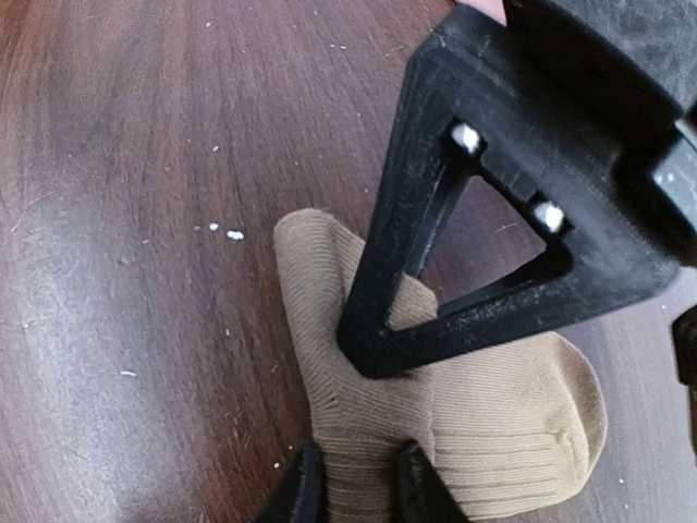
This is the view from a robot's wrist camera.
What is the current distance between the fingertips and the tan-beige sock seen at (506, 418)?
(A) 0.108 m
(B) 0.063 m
B
